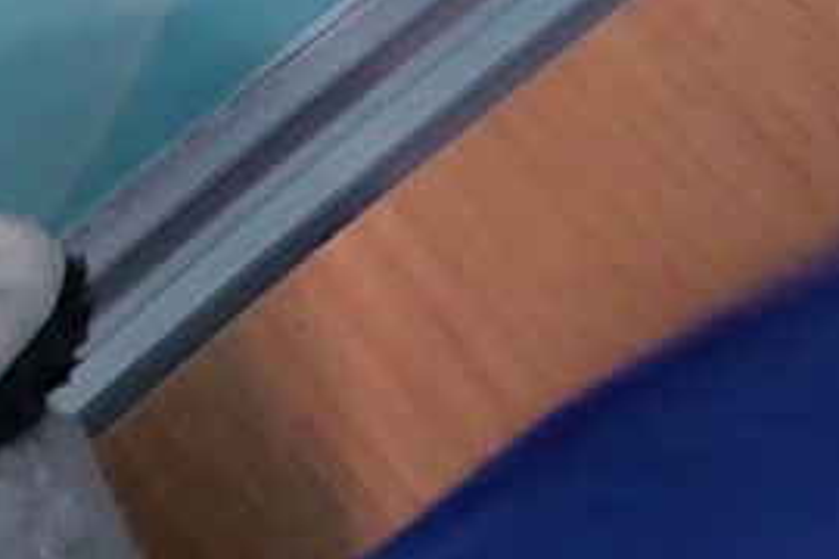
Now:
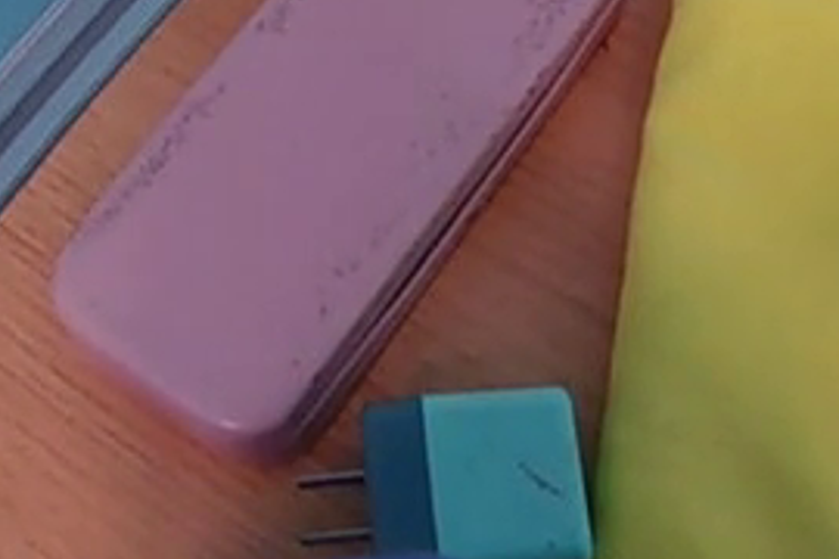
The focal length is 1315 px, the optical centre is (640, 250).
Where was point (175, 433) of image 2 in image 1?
out of view
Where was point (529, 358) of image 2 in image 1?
out of view
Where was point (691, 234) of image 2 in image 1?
out of view
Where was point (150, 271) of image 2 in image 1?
out of view
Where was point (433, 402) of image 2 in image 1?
out of view
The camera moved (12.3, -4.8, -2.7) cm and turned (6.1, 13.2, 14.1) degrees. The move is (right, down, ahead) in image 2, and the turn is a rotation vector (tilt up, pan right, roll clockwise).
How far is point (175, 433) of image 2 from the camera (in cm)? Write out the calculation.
In image 1: out of view, so can't triangulate
Depth: about 29.2 cm
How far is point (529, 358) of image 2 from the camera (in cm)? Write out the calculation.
In image 1: out of view, so can't triangulate
Depth: about 30.7 cm
